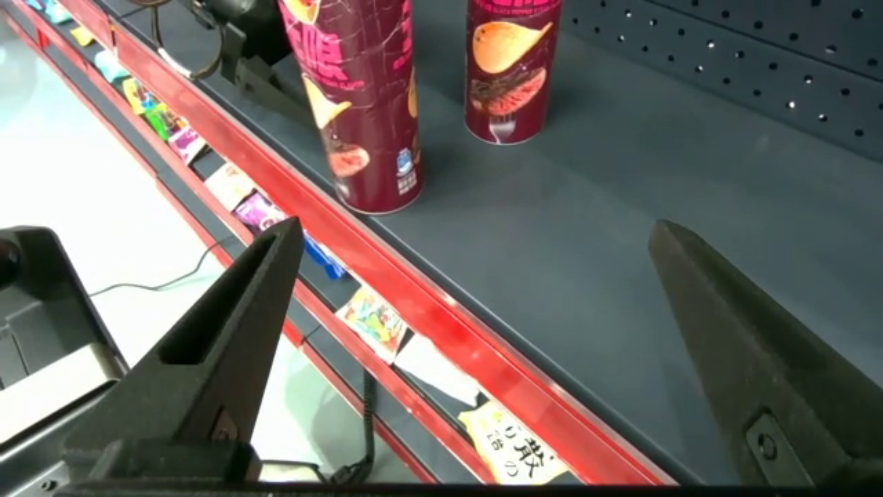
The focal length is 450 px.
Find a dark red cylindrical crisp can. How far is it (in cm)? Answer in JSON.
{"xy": [351, 36], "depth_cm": 20.6}
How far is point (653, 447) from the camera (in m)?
0.22
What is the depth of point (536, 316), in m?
0.27
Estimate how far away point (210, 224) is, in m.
1.35
